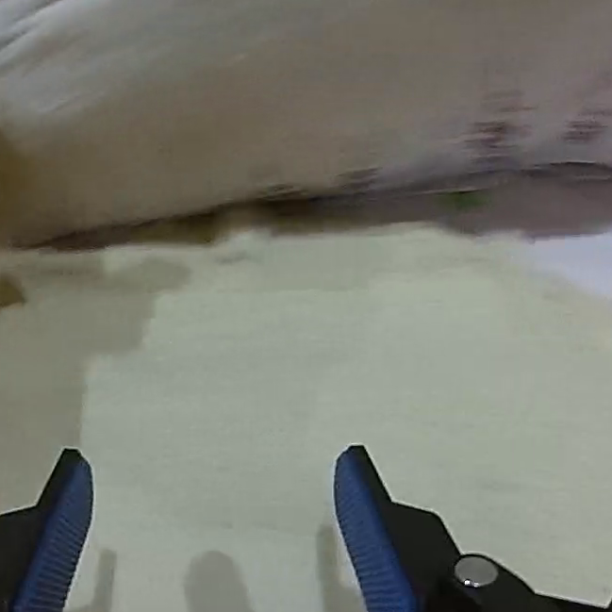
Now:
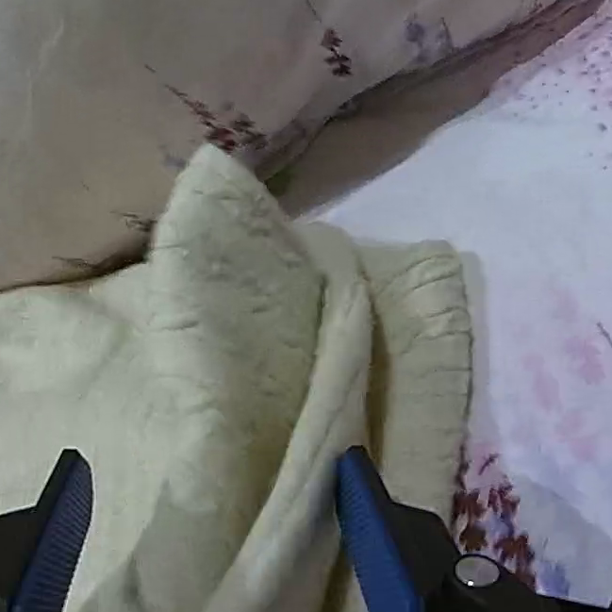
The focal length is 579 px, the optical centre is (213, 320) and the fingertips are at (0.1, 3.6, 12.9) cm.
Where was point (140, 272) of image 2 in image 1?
[349, 231]
